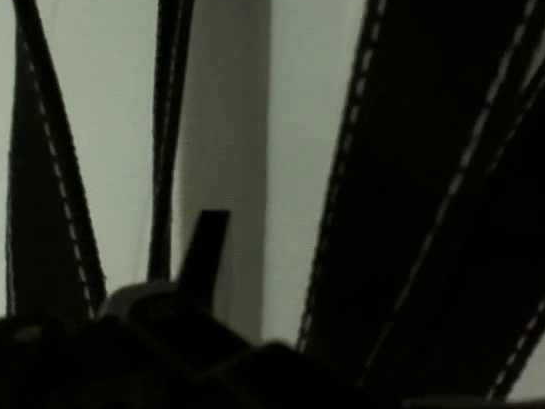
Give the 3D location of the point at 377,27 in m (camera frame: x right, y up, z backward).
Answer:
(0.020, 0.033, -0.135)

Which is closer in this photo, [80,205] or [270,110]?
[80,205]

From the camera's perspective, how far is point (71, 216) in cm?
20.7

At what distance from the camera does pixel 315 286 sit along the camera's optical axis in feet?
0.504

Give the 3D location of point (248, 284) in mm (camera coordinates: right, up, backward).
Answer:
(-8, -28, -258)

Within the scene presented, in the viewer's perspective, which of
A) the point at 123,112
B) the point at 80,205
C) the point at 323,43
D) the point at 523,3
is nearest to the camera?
the point at 523,3

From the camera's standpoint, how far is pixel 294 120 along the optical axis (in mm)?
259

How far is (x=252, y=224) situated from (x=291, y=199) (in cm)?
1.8

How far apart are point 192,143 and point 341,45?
71 millimetres

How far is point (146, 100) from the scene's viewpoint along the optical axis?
300 mm

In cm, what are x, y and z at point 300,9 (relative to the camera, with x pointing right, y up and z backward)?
(1.0, 7.2, -26.5)

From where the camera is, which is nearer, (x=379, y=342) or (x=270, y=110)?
(x=379, y=342)

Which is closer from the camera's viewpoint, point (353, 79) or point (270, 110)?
point (353, 79)

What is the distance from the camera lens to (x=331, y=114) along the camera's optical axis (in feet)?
0.821

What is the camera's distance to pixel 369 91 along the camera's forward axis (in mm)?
138

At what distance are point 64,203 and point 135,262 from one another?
83 millimetres

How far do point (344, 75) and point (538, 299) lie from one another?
106 millimetres

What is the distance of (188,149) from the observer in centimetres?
28.5

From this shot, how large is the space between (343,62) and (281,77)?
0.026 metres

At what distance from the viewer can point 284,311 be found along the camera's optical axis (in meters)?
0.248

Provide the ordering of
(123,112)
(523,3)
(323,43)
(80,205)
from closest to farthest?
(523,3), (80,205), (323,43), (123,112)

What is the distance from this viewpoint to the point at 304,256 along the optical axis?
0.247 meters

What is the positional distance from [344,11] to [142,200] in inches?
4.26
